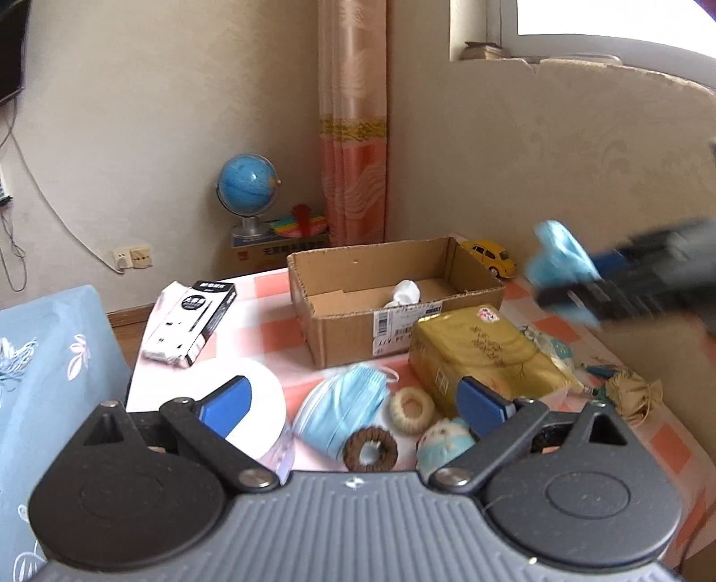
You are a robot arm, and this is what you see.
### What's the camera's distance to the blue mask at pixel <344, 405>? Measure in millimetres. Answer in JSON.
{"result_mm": 264}

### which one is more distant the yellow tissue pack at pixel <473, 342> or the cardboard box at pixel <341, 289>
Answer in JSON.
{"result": "cardboard box"}

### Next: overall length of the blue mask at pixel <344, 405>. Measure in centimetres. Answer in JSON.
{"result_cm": 8.6}

